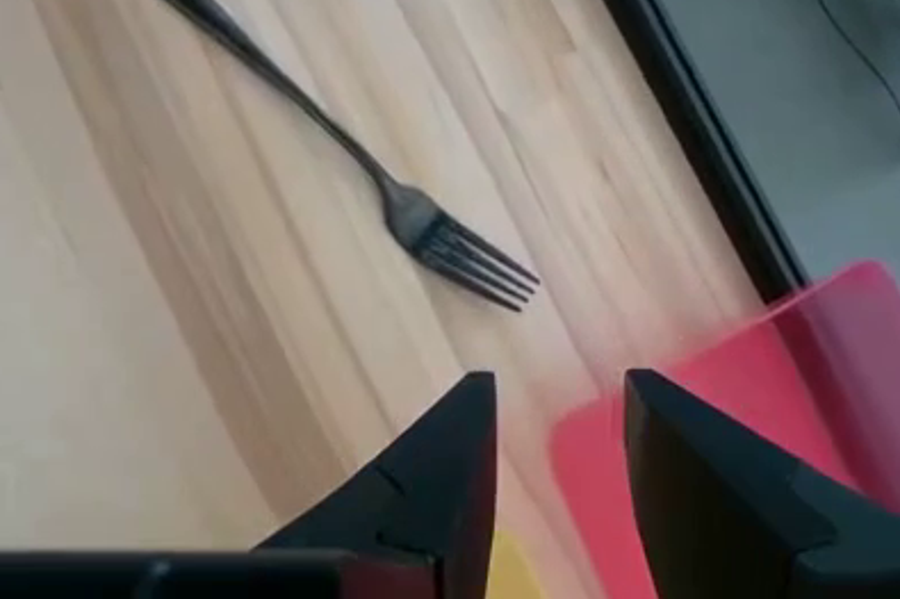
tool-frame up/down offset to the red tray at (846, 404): down by 14 cm
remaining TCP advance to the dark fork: 19 cm
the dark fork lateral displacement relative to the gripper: left by 8 cm
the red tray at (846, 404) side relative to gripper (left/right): right
